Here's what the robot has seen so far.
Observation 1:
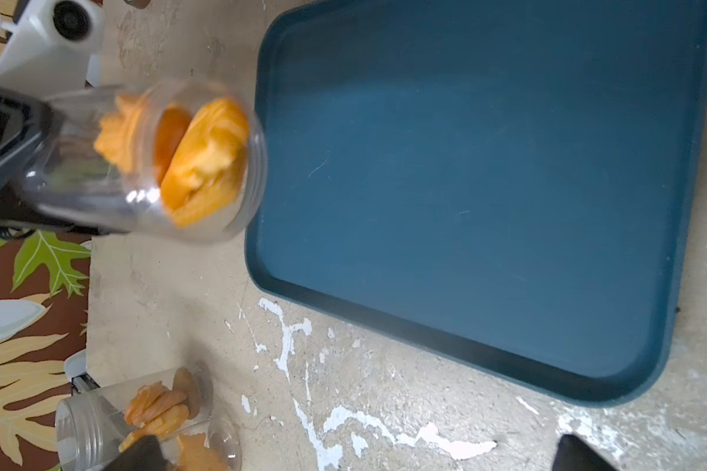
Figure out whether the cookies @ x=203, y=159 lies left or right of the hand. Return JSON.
{"answer": "left"}

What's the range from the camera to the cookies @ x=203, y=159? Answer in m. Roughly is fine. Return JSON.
{"answer_m": 0.15}

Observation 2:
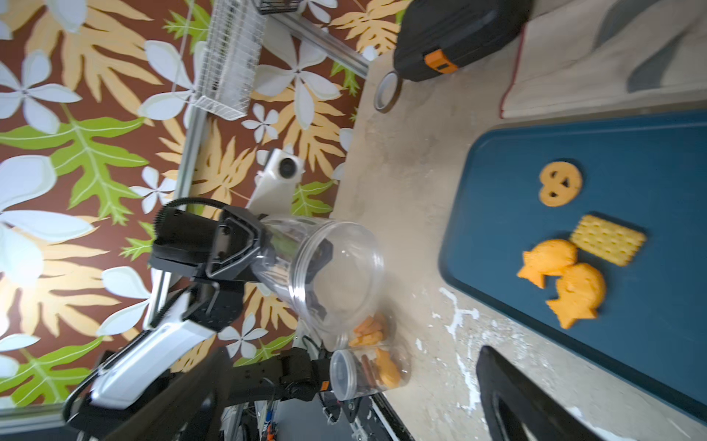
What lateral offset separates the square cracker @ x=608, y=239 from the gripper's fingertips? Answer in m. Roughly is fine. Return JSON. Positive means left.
{"left_m": -0.24}

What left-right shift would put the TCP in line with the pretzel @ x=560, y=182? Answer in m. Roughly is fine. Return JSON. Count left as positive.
{"left_m": -0.23}

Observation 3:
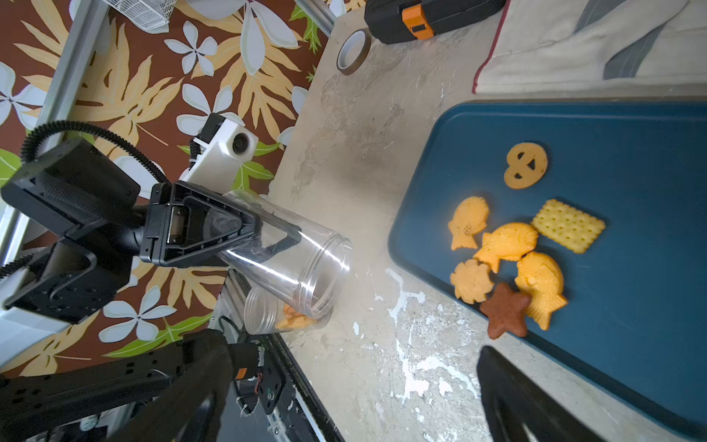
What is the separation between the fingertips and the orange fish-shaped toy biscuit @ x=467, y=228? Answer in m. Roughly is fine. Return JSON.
{"answer_m": 0.24}

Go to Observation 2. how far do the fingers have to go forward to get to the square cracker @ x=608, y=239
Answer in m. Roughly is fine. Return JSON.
{"answer_m": 0.14}

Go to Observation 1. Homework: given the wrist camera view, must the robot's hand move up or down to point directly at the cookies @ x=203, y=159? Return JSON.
{"answer": "up"}

